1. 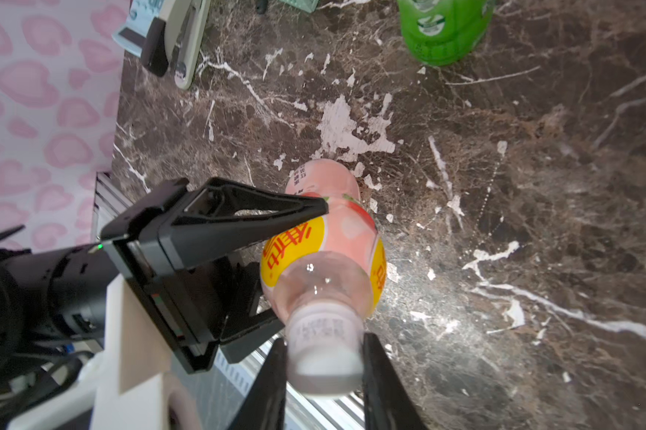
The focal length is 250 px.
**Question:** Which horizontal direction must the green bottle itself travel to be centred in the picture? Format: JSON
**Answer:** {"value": "left"}

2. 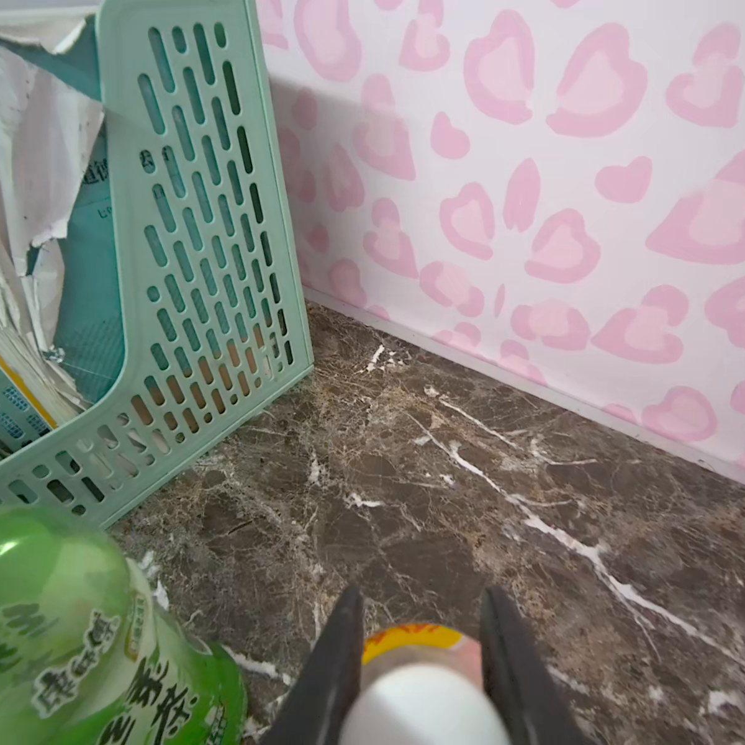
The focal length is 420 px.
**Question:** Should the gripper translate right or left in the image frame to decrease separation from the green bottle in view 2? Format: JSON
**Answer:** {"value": "left"}

